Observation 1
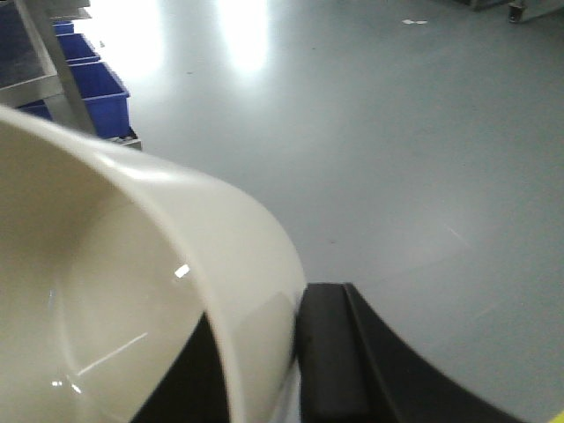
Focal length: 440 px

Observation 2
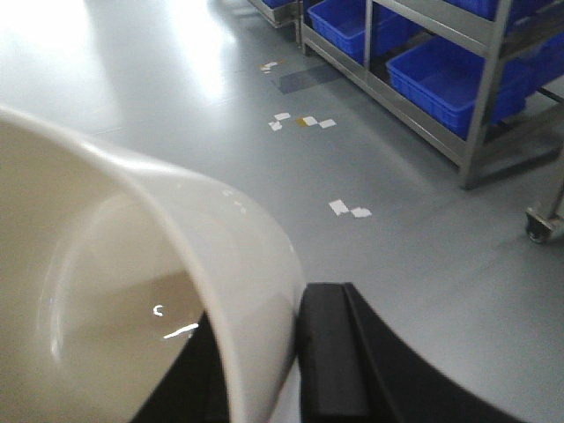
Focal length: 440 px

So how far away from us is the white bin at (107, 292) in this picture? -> approximately 0.5 feet
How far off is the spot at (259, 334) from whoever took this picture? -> approximately 0.3 feet
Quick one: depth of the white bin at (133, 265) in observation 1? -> approximately 0.6 feet
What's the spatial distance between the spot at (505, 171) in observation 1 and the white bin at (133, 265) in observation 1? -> approximately 5.4 feet
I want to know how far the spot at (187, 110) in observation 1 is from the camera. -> approximately 6.8 feet
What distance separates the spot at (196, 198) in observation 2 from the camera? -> approximately 0.3 feet
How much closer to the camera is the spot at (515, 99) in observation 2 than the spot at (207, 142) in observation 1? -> 1.5 feet
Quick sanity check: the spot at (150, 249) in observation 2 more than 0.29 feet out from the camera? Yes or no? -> yes
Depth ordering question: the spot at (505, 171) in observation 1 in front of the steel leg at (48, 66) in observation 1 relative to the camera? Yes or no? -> no
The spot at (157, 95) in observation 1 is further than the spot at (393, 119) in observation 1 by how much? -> approximately 1.1 feet
